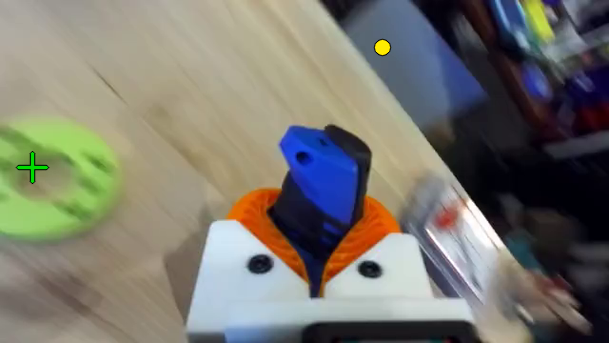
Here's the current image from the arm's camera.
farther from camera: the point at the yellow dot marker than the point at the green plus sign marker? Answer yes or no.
Yes.
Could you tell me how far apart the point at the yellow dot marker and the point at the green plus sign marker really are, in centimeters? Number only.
135.2
